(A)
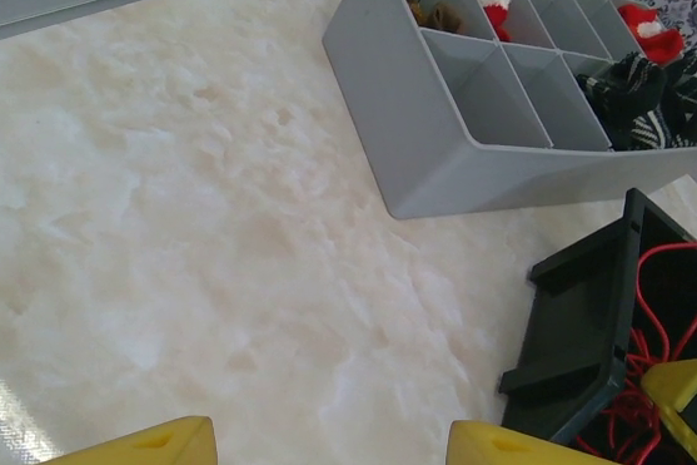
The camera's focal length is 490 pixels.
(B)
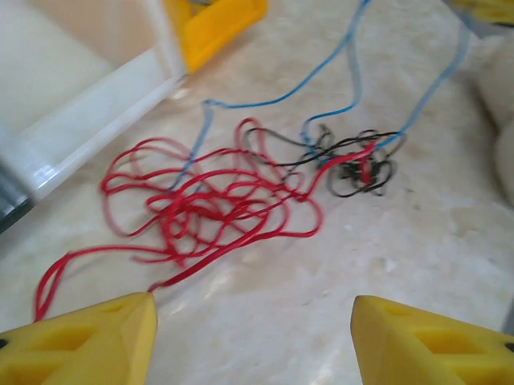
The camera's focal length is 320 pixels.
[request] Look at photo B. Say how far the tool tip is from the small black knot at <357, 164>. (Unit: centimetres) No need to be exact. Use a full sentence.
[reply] The straight-line distance between the gripper tips and the small black knot at <357, 164> is 19 cm.
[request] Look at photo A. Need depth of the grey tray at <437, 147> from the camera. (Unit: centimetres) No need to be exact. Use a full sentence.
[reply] The estimated depth of the grey tray at <437, 147> from the camera is 26 cm.
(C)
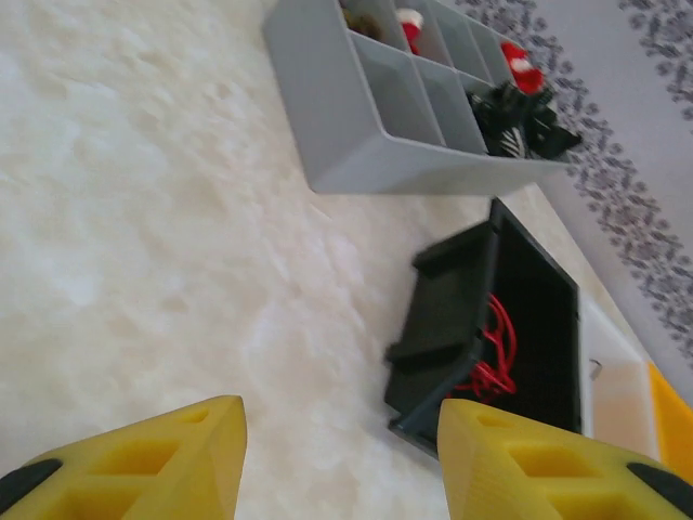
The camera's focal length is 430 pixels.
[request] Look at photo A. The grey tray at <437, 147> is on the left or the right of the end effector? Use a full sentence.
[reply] For alignment with the grey tray at <437, 147>, the direction of travel is right.
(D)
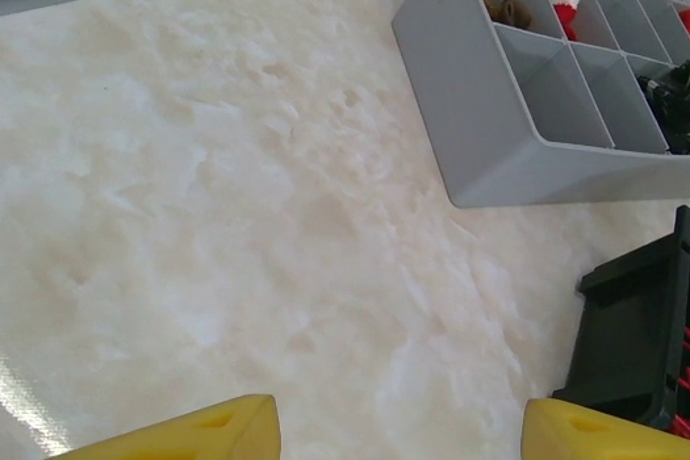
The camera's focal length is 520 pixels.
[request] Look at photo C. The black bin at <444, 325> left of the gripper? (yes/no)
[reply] No
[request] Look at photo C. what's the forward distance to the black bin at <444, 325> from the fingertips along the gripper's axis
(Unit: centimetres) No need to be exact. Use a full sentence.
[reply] Ignoring sideways offset, the black bin at <444, 325> is ahead of the fingertips along the approach axis by 17 cm.
